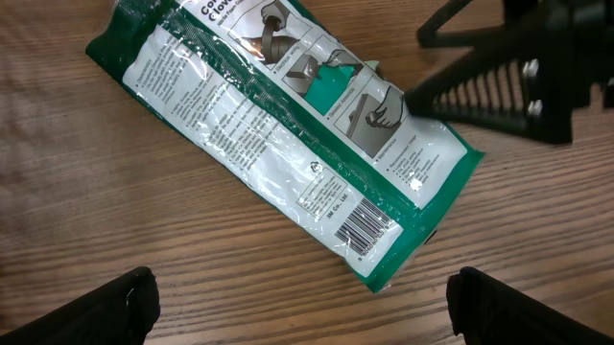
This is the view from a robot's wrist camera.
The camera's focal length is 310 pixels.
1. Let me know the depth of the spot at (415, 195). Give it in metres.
Roughly 0.235 metres.
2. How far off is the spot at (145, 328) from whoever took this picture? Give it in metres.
Looks like 0.090 metres.
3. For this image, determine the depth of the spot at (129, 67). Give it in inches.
Roughly 8.8 inches.
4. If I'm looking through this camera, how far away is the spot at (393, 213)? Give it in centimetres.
It's about 23.3 centimetres away.
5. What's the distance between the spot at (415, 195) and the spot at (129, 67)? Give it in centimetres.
About 23.1 centimetres.
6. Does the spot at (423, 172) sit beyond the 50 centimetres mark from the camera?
no
